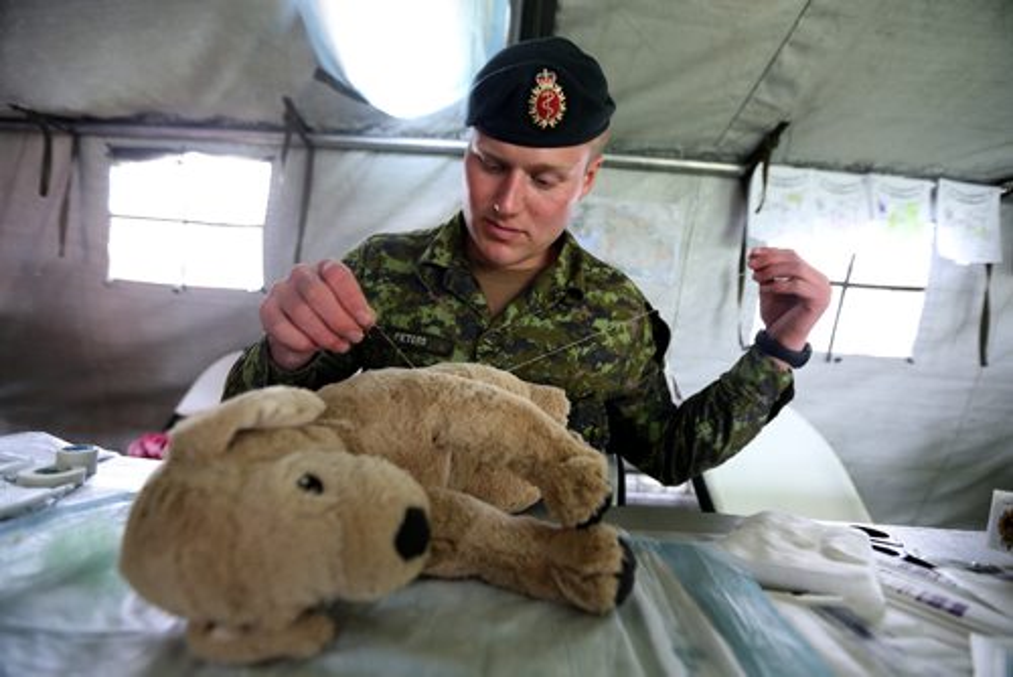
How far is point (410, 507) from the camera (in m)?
0.348
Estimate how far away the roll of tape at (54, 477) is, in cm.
70.0
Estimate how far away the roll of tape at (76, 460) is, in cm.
75.7
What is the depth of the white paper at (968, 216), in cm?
203.9
